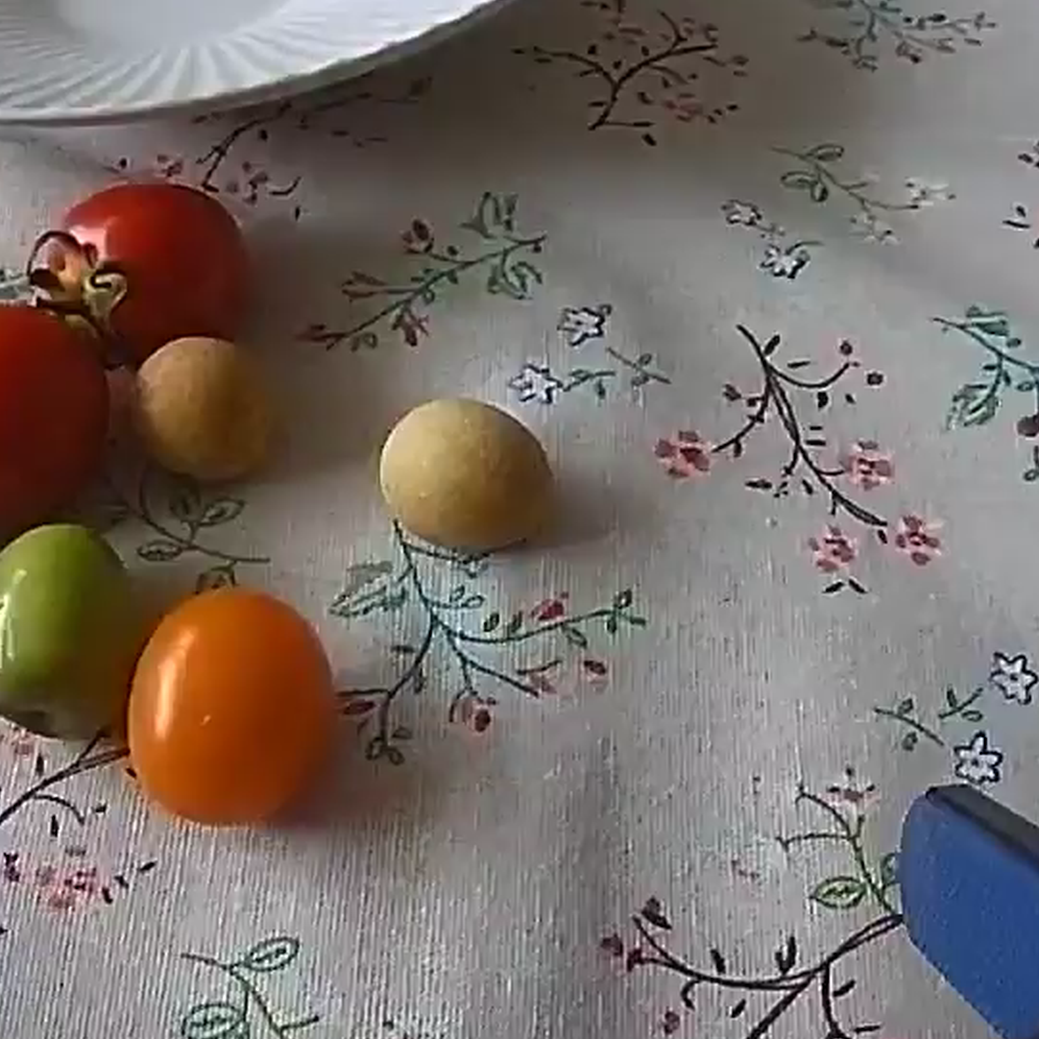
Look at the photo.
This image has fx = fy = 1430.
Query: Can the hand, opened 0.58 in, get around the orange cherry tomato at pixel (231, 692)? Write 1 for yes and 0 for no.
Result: 0
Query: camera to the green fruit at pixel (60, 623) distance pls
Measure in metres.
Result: 0.206
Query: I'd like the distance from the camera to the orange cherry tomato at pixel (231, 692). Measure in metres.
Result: 0.197
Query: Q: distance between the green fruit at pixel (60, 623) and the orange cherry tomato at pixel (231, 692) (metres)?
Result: 0.030
